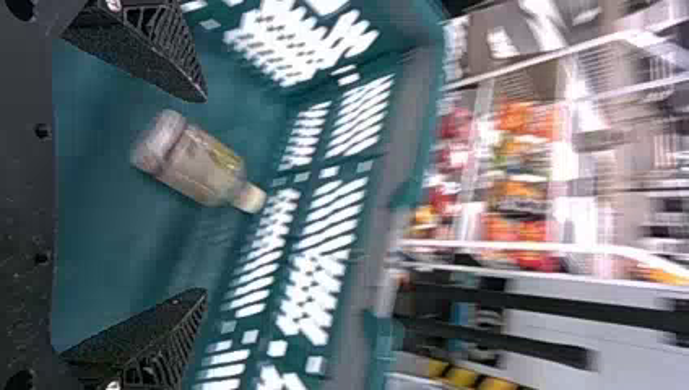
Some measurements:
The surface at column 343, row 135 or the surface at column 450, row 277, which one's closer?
the surface at column 343, row 135
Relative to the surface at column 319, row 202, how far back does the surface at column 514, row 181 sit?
Estimated 91 centimetres.
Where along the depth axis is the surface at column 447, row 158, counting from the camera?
Roughly 152 centimetres from the viewpoint.
